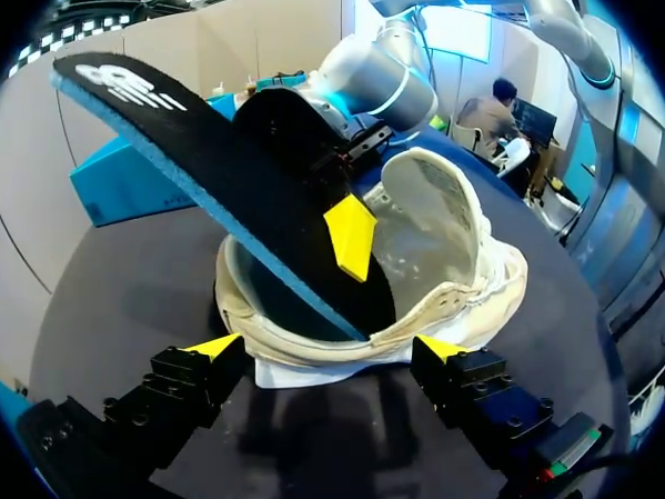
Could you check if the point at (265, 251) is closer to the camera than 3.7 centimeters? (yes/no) no
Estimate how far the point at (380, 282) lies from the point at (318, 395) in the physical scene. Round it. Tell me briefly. The Euclidean distance from the point at (318, 395) to the point at (380, 282) measures 11 centimeters.
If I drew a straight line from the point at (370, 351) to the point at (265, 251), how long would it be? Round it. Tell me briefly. distance from the point at (370, 351) to the point at (265, 251) is roughly 8 centimeters
